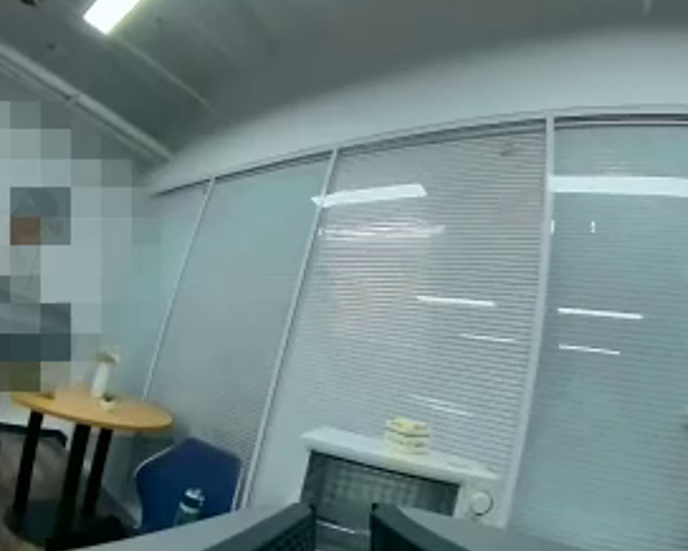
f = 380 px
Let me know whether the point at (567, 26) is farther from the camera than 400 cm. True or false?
False.
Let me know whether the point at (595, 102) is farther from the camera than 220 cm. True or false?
False.
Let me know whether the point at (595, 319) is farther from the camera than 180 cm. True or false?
False.
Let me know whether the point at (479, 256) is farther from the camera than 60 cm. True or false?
True.
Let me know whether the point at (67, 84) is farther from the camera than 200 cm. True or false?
True.
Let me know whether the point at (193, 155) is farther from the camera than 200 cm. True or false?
True.
